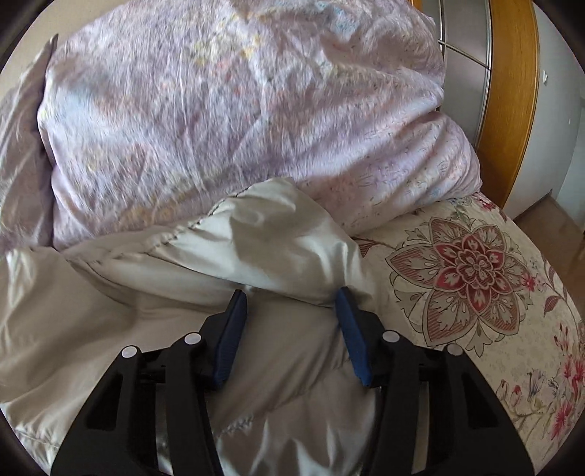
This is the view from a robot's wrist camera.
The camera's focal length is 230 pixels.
Distance of the bunched beige jacket seen at (278, 234) from the lens (centimetres)? 12.1 centimetres
If you stretched a string from the surface at (441, 290) straight to the surface at (340, 236), how long would it be (centimetres)? 11.6 centimetres
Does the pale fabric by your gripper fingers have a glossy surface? Yes, the pale fabric has a glossy surface.
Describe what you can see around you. A shiny, pale beige piece of fabric lies bunched up in front of my two dark gripper fingers. It rests on a cream cover with a reddish floral print, with pale patterned cushions or padding behind it. At the upper right there is a brown upright panel and a plain, pale surface.
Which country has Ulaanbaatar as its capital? Ulaanbaatar is the capital of Mongolia.
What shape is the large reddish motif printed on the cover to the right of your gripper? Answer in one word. Flower
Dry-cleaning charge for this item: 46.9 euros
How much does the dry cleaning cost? The dry cleaning costs 46.9 euros.
